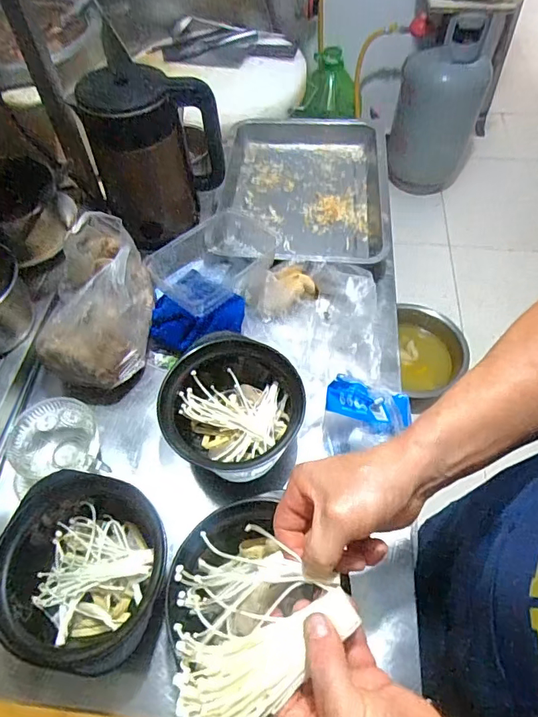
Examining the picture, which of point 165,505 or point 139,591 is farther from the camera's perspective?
point 165,505

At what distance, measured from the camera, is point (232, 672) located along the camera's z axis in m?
0.330

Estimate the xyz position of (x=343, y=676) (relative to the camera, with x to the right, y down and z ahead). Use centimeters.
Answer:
(4.8, 20.5, 30.4)

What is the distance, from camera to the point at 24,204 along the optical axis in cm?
68.1

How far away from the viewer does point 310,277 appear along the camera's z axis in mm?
712

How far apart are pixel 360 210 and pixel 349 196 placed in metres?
0.043

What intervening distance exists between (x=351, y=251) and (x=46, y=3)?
0.677 meters

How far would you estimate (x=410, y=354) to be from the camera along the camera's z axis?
1501mm

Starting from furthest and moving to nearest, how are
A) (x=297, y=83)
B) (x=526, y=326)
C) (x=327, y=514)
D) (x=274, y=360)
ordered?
(x=297, y=83) > (x=274, y=360) > (x=526, y=326) > (x=327, y=514)

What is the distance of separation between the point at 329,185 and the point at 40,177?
48.8 cm

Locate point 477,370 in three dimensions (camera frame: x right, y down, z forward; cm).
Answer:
(16.8, 1.0, 38.0)

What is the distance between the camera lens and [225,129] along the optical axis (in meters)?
0.918

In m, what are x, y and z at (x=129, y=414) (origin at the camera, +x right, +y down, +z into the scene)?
(-0.186, 0.075, 0.628)

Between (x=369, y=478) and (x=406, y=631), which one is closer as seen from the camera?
(x=369, y=478)

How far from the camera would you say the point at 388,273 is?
76.1cm

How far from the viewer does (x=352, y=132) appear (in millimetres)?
924

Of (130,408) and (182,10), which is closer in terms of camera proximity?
(130,408)

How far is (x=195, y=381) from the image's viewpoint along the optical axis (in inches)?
23.36

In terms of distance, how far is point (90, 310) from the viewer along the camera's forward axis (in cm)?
57.7

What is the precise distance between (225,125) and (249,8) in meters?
0.440

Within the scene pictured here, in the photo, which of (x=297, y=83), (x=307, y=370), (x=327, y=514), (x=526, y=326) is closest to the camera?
(x=327, y=514)

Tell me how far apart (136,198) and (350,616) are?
66.7 cm

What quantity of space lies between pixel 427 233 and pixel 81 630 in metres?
1.735
